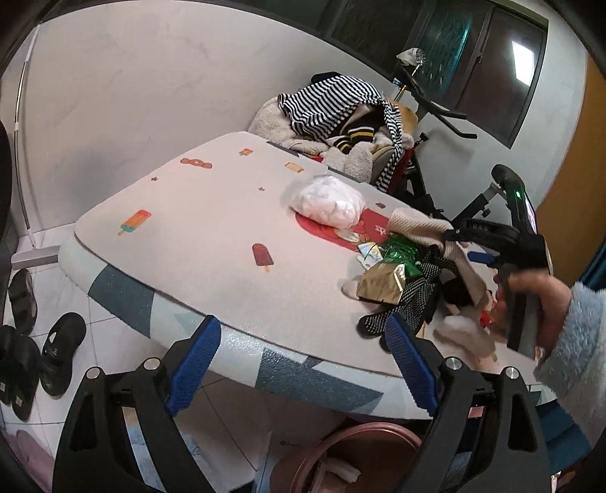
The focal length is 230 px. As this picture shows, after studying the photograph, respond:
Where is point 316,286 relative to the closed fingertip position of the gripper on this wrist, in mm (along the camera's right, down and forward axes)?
(16, 3, 124)

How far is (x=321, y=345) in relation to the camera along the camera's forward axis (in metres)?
0.20

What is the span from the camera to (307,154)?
32.15 inches

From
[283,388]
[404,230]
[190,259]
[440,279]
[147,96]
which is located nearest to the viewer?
[283,388]

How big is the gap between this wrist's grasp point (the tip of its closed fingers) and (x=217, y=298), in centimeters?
10.3

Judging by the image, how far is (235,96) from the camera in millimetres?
830

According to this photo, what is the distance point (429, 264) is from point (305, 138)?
762 millimetres

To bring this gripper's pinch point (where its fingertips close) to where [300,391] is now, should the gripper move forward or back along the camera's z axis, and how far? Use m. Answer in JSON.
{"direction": "forward", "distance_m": 0.038}

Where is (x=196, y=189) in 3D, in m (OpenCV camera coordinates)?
(-0.156, -0.094, 0.312)

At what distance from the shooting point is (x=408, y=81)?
0.91 metres

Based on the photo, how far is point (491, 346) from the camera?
22.1 cm

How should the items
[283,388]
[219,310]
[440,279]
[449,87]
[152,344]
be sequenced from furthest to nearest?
1. [449,87]
2. [152,344]
3. [440,279]
4. [219,310]
5. [283,388]

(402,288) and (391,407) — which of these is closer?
(391,407)

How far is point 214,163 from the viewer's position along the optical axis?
38.9 centimetres

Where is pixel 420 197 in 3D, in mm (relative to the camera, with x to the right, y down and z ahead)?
(593, -273, 1040)

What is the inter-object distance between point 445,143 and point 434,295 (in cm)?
136.8

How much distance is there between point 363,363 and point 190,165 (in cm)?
39.3

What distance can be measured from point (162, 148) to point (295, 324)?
997 millimetres

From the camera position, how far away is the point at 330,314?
0.759ft

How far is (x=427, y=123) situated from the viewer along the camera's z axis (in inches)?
47.41

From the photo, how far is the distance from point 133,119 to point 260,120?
1.800 feet

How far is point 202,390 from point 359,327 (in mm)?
531

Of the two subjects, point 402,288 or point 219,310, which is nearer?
point 219,310

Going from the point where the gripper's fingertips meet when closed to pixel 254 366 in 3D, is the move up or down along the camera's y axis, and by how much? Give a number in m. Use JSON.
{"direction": "down", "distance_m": 0.057}

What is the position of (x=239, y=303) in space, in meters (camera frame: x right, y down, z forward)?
(-0.057, 0.046, 0.205)

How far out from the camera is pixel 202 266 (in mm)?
219

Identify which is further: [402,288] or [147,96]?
[147,96]
